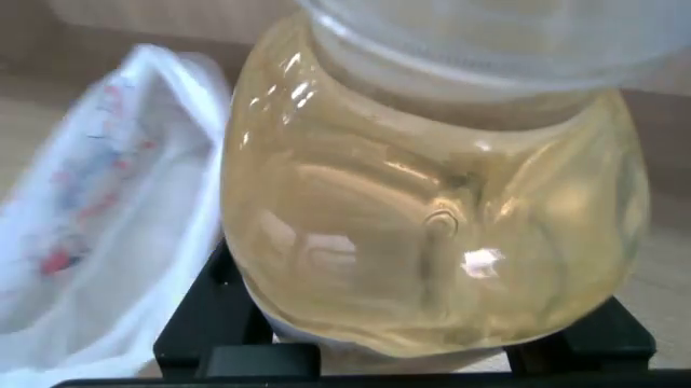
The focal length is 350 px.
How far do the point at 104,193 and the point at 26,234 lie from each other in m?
0.08

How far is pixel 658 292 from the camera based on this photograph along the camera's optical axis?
0.31m

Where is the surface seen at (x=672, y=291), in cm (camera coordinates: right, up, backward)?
(28.8, -8.9, -30.7)

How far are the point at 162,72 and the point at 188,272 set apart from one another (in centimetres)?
22.4

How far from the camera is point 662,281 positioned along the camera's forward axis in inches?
12.28

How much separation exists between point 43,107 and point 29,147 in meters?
0.08

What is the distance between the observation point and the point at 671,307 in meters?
0.30

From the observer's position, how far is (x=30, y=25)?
0.63m

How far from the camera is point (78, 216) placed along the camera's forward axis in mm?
375

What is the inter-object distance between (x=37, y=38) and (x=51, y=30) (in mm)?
26

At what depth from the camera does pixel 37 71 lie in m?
0.55

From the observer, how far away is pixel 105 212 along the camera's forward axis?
39.3 cm

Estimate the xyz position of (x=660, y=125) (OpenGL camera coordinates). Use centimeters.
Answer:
(36.4, 7.5, -40.3)

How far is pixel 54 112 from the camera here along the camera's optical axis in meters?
0.49

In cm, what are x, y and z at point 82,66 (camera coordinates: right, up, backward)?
(-41.4, 19.7, -55.2)

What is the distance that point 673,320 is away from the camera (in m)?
0.29

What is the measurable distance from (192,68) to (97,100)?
10.5 cm
